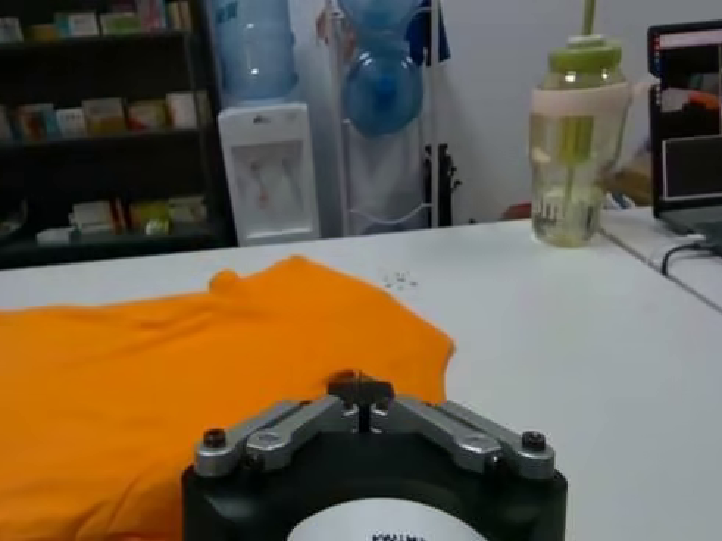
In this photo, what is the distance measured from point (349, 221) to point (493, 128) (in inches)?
27.96

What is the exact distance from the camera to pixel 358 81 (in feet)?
5.068

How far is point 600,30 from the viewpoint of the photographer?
191.8 cm

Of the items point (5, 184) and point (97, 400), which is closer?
point (97, 400)

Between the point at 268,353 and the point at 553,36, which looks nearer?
the point at 268,353

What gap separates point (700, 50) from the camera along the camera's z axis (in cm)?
64.6

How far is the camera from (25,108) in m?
1.758

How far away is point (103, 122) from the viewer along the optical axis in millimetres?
1746

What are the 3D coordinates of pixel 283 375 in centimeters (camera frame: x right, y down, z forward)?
(-6.8, 9.1, 41.3)

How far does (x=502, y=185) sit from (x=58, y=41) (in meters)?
1.779

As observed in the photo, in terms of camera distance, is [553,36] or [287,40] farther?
[553,36]

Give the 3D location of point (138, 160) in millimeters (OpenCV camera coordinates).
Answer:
(-905, -445, 1907)

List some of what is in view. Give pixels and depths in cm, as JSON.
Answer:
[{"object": "T-shirt", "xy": [108, 397], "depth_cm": 39.8}]

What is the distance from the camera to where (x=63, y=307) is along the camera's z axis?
1.779 ft

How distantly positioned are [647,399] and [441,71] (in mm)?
1782

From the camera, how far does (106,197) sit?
1.945 m

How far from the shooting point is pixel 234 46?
154.5 centimetres

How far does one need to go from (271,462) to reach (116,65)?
205.1cm
